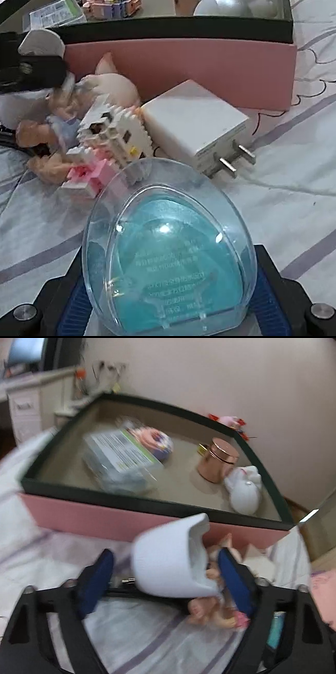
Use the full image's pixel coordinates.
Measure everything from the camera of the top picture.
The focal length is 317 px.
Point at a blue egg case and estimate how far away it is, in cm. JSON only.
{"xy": [169, 273], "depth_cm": 9.4}
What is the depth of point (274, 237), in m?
0.13
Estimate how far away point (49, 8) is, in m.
0.28
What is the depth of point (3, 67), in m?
0.11
